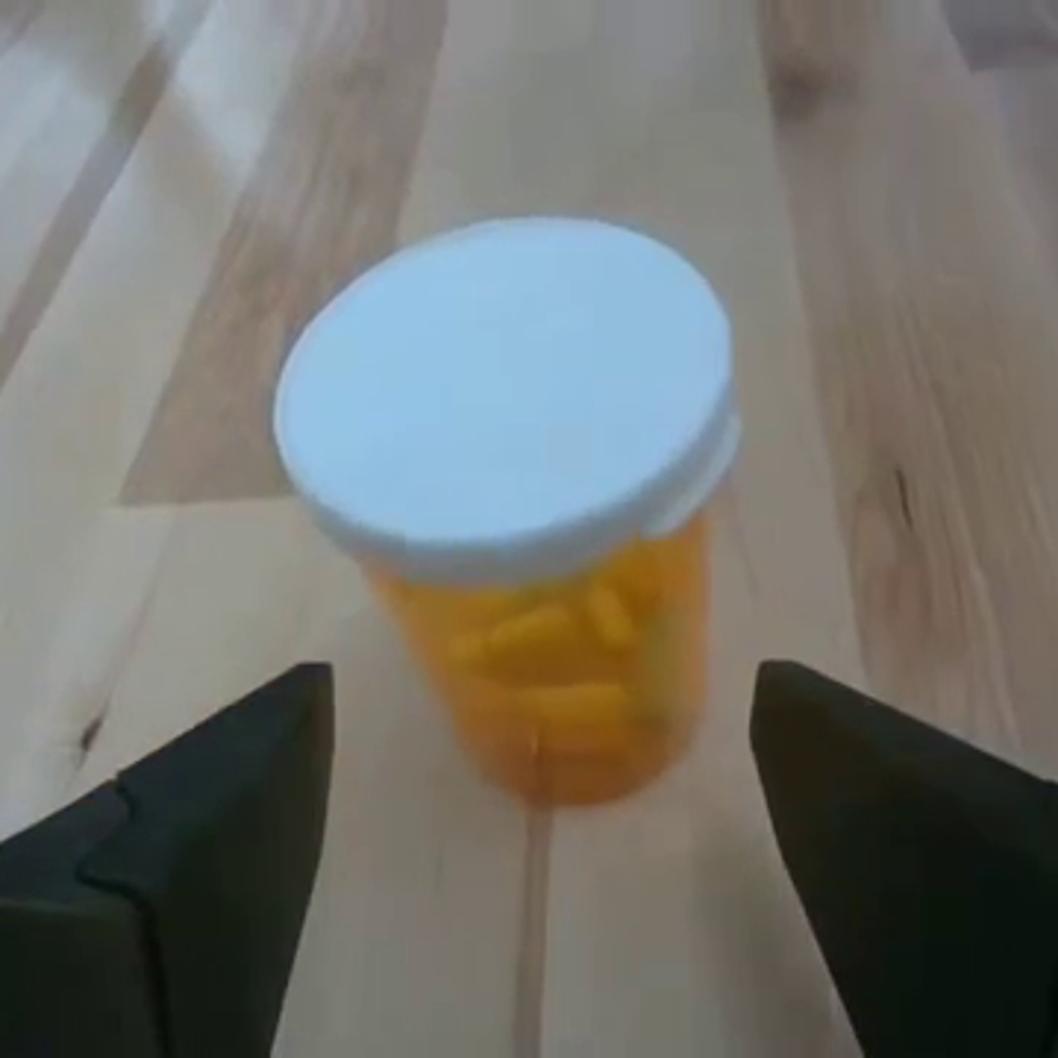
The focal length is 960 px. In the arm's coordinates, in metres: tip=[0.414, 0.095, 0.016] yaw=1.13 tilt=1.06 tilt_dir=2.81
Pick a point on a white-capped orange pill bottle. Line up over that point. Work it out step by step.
White-capped orange pill bottle: pixel (506, 424)
Spot straight below the gripper: (548, 698)
Gap right in the image ≈ 0.002 m
Gap up in the image ≈ 0.008 m
Image right, in the arm's axes = (cos(yaw), sin(yaw)) = (cos(1.13), sin(1.13)) = (0.427, 0.904)
Image up, in the arm's axes = (-sin(yaw), cos(yaw)) = (-0.904, 0.427)
Move = gap right × image right + gap up × image up = 0.002 × (0.427, 0.904) + 0.008 × (-0.904, 0.427) = (-0.006, 0.005) m
New position = tip + move = (0.414, 0.095) + (-0.006, 0.005) = (0.408, 0.100) m
Length of the move = √((-0.006)² + 0.005²) = 0.008 m
Lined up before moving (within 0.02 m)? 0.008 < 0.02, so yes
